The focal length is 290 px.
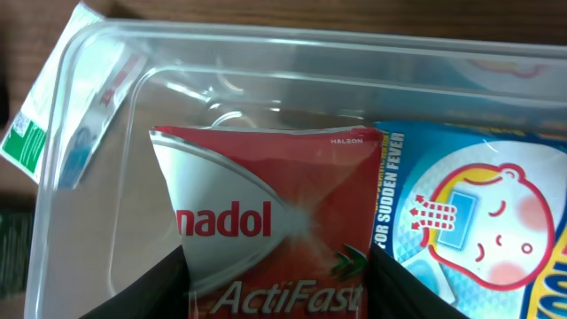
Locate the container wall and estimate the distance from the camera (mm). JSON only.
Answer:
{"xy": [89, 177], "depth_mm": 213}

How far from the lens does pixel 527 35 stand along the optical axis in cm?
16.7

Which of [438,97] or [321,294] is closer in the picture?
[321,294]

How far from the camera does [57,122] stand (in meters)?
0.183

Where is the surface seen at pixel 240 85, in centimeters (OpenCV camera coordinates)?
(-2.7, -4.9, 19.2)

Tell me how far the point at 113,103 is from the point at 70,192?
0.078 m

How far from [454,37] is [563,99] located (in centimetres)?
6.8

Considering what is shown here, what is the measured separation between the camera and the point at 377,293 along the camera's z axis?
0.077 metres

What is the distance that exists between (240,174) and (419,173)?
0.110 meters

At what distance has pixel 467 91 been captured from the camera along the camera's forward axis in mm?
169

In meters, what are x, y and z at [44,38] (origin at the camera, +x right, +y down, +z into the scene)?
(-0.184, -0.093, 0.222)

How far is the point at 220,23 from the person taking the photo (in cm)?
19.8

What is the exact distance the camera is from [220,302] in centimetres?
7.4

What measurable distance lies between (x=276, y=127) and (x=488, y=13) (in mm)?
145

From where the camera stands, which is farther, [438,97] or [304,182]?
[438,97]

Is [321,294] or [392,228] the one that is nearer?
[321,294]

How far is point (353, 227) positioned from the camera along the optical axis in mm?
75

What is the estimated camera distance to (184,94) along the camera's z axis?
20.1 centimetres

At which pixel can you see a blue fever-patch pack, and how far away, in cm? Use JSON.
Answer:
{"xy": [479, 213], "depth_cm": 14.1}
